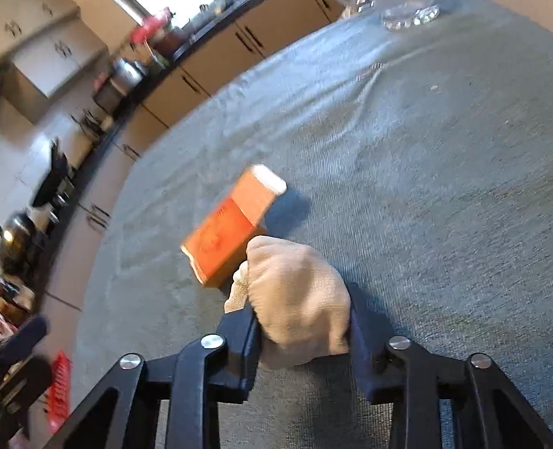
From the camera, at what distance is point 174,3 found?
1.33 m

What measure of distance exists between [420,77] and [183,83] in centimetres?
143.4

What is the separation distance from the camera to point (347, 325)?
9.7 cm

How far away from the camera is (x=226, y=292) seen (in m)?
0.19

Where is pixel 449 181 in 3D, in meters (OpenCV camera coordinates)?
(0.094, -0.023, 0.128)

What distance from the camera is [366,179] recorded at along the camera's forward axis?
6.48 inches

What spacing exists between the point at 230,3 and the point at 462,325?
1.84m

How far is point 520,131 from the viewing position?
108 mm

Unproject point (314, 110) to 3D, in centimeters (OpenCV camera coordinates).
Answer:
(3.4, -10.5, 23.7)

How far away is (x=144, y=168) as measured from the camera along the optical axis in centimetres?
49.7

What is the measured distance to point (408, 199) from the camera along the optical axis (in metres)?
0.14

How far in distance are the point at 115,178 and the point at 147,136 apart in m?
0.37

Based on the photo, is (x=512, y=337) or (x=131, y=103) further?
(x=131, y=103)

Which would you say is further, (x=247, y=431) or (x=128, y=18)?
(x=128, y=18)

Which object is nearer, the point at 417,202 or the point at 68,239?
the point at 417,202

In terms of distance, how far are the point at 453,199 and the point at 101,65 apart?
243.9 cm

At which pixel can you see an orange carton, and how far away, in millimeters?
[228,231], 182 millimeters

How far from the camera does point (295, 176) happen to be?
0.21 meters
